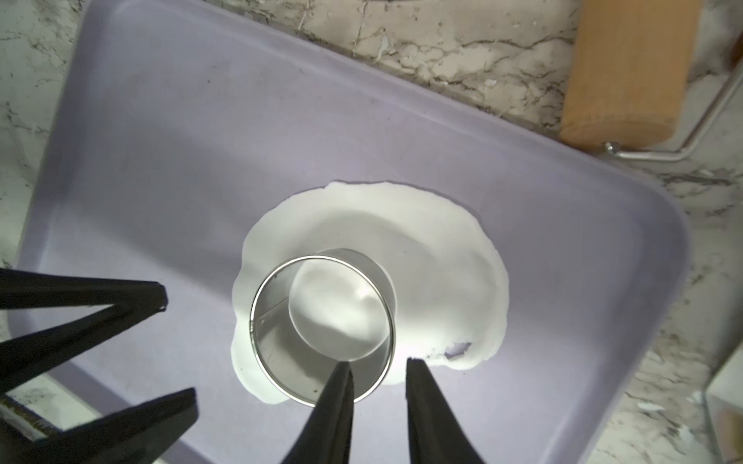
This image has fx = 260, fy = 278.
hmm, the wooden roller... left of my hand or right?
Right.
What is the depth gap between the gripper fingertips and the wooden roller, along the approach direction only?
0.064 m.
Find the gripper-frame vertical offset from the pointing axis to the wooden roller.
Up by 0.102 m.
